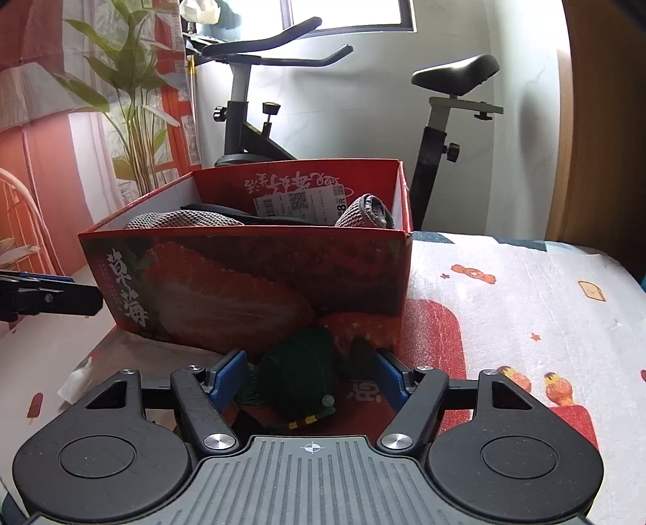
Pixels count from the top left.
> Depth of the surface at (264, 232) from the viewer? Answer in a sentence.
The surface at (264, 232) is at a depth of 17.9 cm.
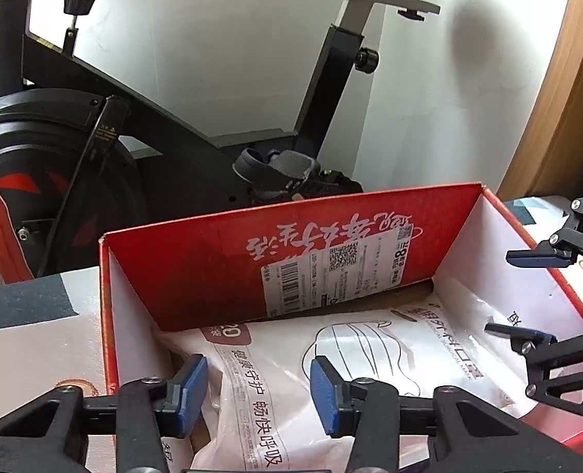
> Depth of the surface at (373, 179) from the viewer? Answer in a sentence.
The surface at (373, 179) is at a depth of 114.7 cm.
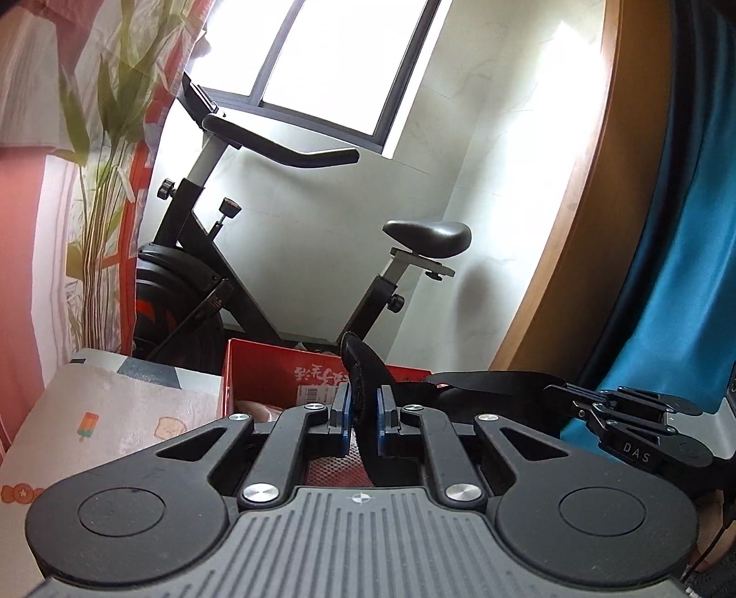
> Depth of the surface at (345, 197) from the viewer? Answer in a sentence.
The surface at (345, 197) is at a depth of 111.6 cm.
